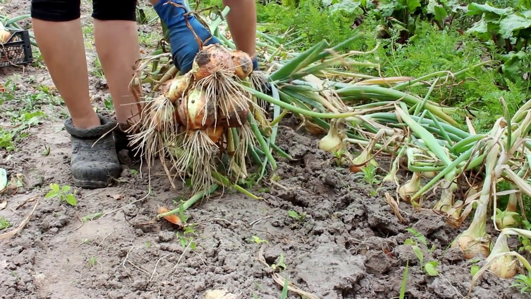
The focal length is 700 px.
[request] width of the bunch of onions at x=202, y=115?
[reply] 0.29m
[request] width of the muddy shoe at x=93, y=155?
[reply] 0.10m
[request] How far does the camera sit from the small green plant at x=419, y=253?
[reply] 1.33m
